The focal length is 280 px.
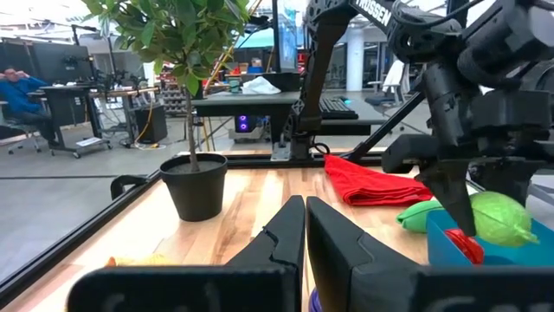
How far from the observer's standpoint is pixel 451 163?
290mm

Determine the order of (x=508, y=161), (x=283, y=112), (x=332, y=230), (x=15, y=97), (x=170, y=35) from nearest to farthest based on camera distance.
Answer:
(x=332, y=230), (x=508, y=161), (x=170, y=35), (x=283, y=112), (x=15, y=97)

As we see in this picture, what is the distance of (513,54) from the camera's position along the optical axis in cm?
25.9

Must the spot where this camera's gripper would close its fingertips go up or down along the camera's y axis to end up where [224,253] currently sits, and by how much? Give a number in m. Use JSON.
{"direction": "down", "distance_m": 0.123}

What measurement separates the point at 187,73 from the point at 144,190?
1.039 feet

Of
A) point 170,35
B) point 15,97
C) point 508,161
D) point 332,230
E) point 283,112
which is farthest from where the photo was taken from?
point 15,97

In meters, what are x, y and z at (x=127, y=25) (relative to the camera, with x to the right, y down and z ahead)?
(-0.231, -0.203, 0.423)

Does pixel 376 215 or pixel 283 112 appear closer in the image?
pixel 376 215

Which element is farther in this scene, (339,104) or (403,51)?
(339,104)

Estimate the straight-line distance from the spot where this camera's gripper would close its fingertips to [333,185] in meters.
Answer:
0.540

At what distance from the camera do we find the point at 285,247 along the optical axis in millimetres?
66

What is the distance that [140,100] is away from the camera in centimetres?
389.9

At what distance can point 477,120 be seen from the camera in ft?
0.941

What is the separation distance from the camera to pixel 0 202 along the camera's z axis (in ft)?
7.974

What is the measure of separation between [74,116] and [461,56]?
458.9cm

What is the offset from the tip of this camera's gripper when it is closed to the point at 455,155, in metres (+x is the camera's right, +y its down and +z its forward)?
(0.175, -0.022, 0.183)

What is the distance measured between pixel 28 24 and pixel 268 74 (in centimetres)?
464.4

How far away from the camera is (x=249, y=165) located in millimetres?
765

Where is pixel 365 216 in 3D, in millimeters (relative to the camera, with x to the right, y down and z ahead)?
(156, 104, 505)

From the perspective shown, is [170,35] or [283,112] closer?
[170,35]

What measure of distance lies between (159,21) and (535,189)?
2643 millimetres

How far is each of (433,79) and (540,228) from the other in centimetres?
22.6

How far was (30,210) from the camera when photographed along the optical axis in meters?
2.272

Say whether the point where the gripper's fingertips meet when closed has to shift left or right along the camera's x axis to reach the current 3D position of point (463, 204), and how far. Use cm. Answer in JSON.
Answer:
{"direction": "right", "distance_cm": 18.0}

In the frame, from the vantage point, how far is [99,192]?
252.4cm

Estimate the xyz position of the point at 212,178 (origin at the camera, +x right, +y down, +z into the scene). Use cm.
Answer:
(-11.8, 3.6, 49.7)

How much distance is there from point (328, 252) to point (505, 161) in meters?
0.348
